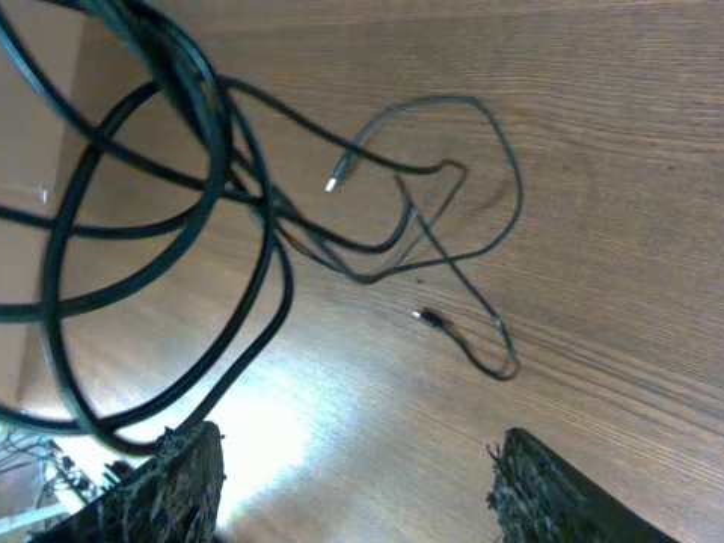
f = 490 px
Can you tell how far the spot at pixel (46, 55) is from the camera?
Roughly 80.5 cm.
Quick check: how far is the spot at pixel (46, 55) from the spot at pixel (186, 408)?
Roughly 64.2 cm.
Depth-wise, which is further back, the spot at pixel (380, 350) or the spot at pixel (21, 255)?
The spot at pixel (21, 255).
Depth of the spot at pixel (388, 147) from the viewer?
Roughly 45.5 cm.
How distant is the spot at pixel (21, 255) from the spot at pixel (685, 328)?
Roughly 96.6 cm.
When you look at this photo, can you tell me which of the two, the spot at pixel (186, 408) or the spot at pixel (700, 141), is positioned farther away from the camera that took it?
The spot at pixel (186, 408).
For the log: distance between the spot at pixel (388, 147) and the spot at pixel (700, 141)?
Roughly 24.3 cm.
the camera and the spot at pixel (685, 328) less than 10 cm apart? (yes/no)
No.
